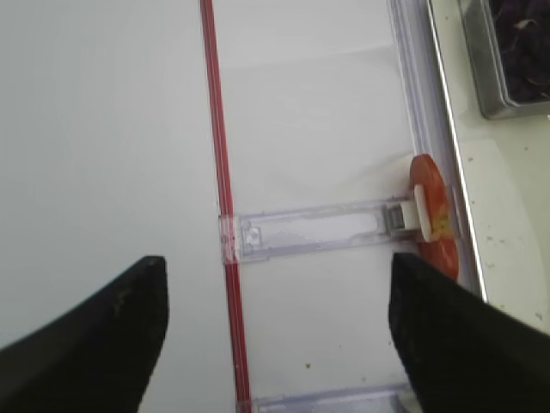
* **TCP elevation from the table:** 22.0cm
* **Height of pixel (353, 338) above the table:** 0.0cm
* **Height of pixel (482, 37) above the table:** 2.5cm
